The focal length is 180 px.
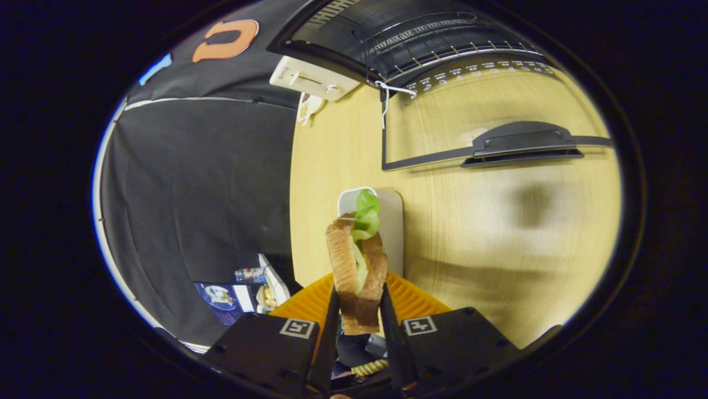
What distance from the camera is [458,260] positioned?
147mm

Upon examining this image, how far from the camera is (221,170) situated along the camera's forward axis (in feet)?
2.12

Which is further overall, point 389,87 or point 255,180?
point 255,180

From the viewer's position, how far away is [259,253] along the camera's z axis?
2.719 feet

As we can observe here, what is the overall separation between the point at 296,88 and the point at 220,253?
0.94 meters

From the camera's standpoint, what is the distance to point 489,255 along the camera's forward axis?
0.12 m

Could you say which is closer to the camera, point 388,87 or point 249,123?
point 388,87

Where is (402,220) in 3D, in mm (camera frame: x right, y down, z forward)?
(50, 24, 201)

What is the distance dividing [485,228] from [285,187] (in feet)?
2.96

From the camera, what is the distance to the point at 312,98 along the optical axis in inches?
15.23

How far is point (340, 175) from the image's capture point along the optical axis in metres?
0.31

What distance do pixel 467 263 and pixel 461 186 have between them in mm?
87

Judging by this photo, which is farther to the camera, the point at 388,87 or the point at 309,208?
the point at 309,208

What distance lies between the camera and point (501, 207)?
0.399 ft

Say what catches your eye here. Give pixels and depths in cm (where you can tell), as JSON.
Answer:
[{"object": "toaster oven", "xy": [409, 39]}, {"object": "wire rack", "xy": [442, 52]}, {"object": "orange ridged plate", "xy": [412, 299], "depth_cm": 9.0}, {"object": "wooden table", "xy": [525, 238]}, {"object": "dark handle", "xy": [522, 142]}]

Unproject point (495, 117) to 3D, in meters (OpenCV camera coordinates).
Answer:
(0.141, -0.100, 0.119)

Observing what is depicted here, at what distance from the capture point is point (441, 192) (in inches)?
6.76

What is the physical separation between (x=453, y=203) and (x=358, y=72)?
8.69 inches
